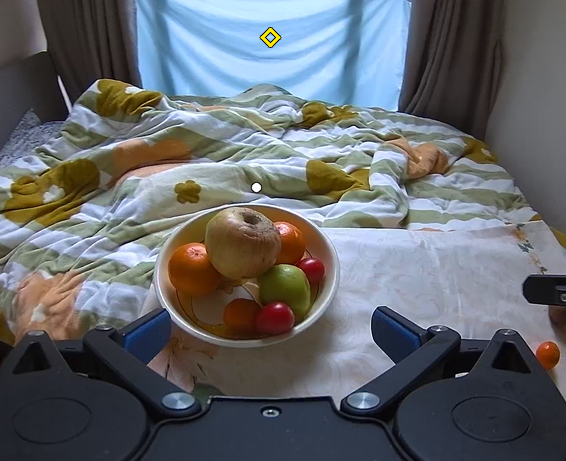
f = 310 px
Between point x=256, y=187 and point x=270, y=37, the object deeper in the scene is point x=270, y=37.
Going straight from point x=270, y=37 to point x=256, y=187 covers 35.8 inches.
